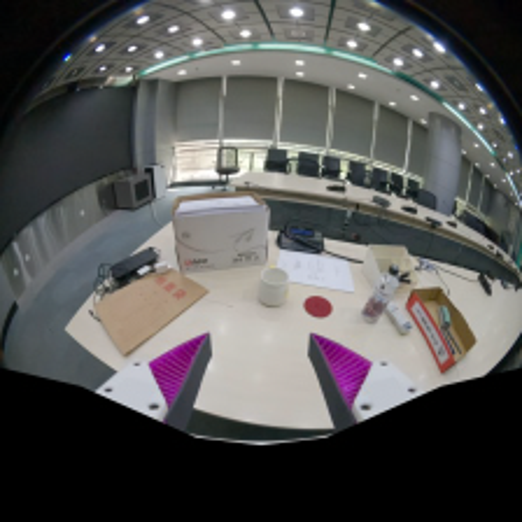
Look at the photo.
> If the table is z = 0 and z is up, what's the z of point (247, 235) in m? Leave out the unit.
0.132
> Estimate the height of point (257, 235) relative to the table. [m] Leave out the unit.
0.129
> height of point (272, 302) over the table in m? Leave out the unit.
0.019
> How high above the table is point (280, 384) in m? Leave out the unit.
0.000
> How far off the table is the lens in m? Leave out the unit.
0.441
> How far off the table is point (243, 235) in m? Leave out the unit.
0.134
